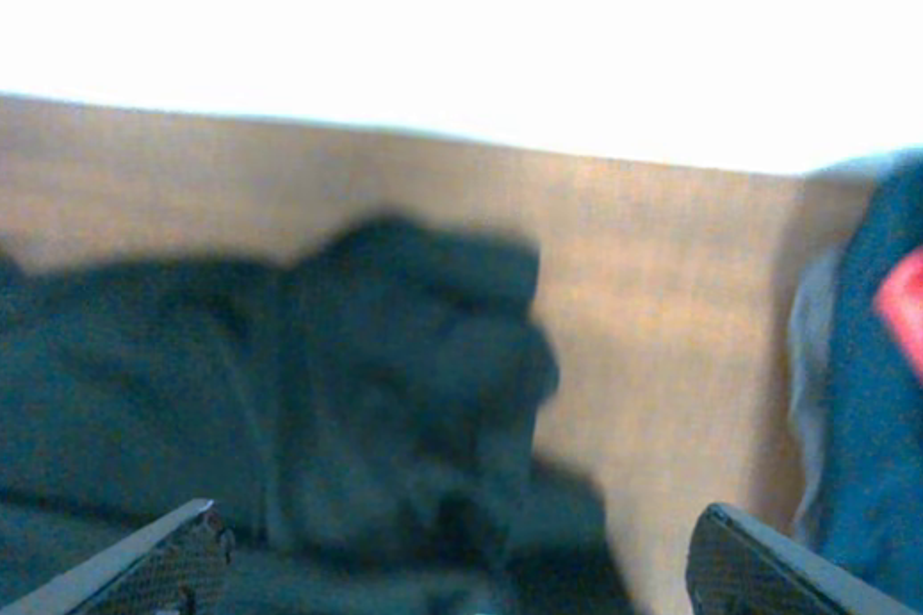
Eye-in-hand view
> Approach-axis distance from fingertips to the black fabric at x=314, y=393, please. Answer in metres. Digits only.
0.27
> how much left or right till im lined up with the black fabric at x=314, y=393
Answer in metres. Digits only. Positive means right.
-0.10
